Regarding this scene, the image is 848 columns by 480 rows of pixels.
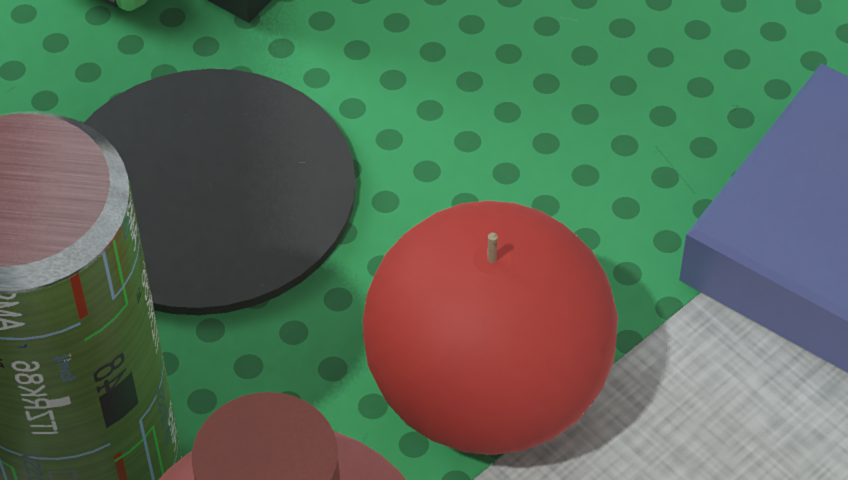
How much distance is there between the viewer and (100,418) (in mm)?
534

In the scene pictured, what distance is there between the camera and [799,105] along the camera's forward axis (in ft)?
2.122

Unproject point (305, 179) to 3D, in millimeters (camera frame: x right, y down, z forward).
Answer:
(-37, -19, 661)

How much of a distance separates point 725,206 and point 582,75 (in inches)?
3.43

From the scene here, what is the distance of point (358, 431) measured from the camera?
0.611m

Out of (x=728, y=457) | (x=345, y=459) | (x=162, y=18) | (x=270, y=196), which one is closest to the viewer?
(x=345, y=459)

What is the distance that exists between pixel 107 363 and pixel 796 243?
21.1 centimetres

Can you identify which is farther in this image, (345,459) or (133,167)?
(133,167)

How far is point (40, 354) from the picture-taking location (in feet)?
1.655

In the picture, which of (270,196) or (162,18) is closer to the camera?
(270,196)

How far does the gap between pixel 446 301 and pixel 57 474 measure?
0.110 m

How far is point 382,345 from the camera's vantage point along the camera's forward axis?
0.574 meters

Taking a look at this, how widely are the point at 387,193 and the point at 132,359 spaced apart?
0.153m

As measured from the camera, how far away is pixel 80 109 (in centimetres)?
68.3

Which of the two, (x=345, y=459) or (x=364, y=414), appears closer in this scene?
(x=345, y=459)

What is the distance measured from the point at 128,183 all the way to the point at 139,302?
3.5 cm

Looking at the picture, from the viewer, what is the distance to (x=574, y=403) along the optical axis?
57.4 centimetres

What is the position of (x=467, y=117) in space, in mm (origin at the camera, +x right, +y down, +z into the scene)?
(14, -39, 680)

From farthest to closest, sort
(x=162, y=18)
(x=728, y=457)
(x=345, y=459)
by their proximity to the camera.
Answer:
(x=162, y=18), (x=728, y=457), (x=345, y=459)

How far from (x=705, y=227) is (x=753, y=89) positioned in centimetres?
8.4

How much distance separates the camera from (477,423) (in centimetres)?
56.8

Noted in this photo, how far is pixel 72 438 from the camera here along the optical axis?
1.759 ft

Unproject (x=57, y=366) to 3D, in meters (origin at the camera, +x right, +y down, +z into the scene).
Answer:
(-0.088, 0.030, 0.510)
